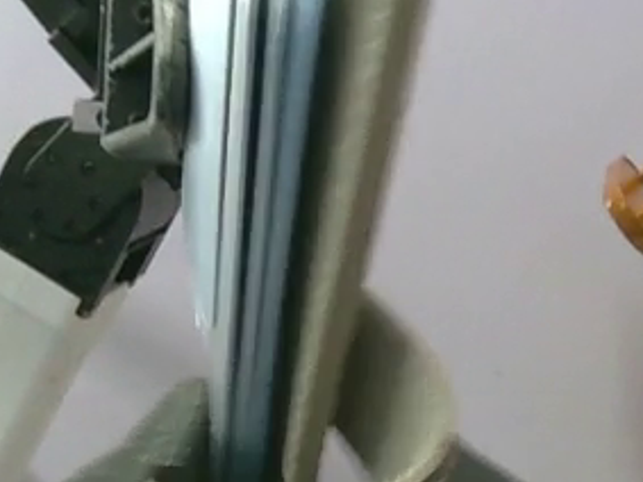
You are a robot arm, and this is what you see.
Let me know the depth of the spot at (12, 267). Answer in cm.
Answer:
34.9 centimeters
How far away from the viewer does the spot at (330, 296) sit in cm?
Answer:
8.5 centimeters
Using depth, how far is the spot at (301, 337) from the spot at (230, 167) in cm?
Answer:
1.8 centimeters
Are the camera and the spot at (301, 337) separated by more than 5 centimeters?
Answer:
yes
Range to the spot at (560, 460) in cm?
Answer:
67.4 centimeters
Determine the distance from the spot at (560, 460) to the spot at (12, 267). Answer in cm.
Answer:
47.1 centimeters
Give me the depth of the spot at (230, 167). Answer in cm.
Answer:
8.7 centimeters
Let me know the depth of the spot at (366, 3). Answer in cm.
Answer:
7.2 centimeters
